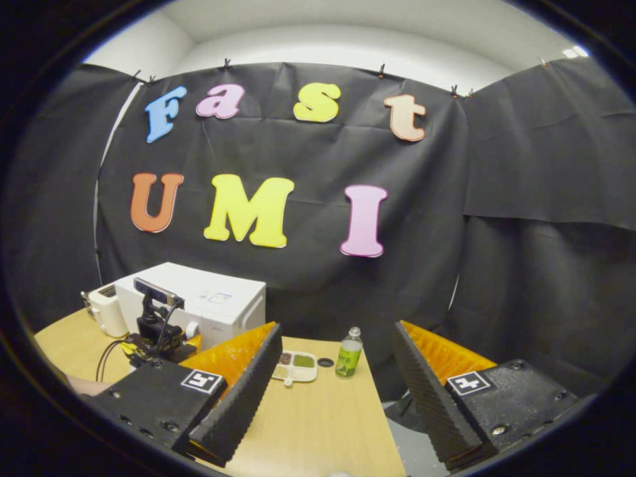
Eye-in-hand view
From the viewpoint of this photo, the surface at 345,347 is 541 mm away.
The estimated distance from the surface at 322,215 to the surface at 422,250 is 439 mm.
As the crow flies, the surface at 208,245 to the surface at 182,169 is 419 mm.
